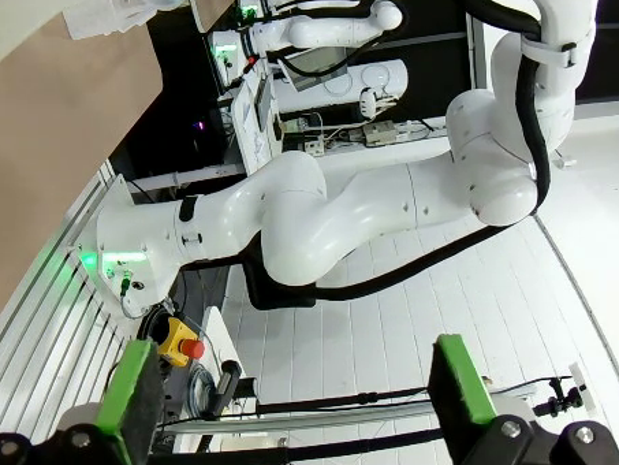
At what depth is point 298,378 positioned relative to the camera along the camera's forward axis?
9.869 ft

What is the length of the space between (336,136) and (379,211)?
481.6 centimetres

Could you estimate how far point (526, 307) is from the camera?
3.04m

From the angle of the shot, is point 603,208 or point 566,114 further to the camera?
point 603,208

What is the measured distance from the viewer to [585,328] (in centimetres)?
276.2

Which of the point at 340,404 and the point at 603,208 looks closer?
the point at 340,404

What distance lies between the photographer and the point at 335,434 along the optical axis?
2454mm

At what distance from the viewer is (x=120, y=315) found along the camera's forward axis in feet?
2.72

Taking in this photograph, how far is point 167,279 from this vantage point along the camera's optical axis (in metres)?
0.84

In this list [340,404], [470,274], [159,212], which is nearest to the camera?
[159,212]

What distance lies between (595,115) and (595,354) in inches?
119.47

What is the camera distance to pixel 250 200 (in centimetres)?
80.0

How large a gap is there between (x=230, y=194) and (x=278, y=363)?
2.50 meters

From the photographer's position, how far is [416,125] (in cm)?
511.9

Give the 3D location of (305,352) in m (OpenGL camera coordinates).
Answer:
(-0.025, -0.778, -3.155)

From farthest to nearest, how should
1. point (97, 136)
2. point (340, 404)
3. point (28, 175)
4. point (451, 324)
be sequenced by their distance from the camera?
point (451, 324) → point (340, 404) → point (97, 136) → point (28, 175)

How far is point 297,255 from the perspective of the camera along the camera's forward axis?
28.08 inches

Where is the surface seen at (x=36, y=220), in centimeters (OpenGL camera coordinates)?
(-27.8, 1.0, -45.1)

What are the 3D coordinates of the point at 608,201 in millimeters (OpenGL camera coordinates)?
(2450, 229, -3533)

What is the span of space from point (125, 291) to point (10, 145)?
43.1cm

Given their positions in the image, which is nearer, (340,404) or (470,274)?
(340,404)

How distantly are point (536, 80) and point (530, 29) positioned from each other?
0.232 ft

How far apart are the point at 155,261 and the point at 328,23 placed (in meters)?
1.28
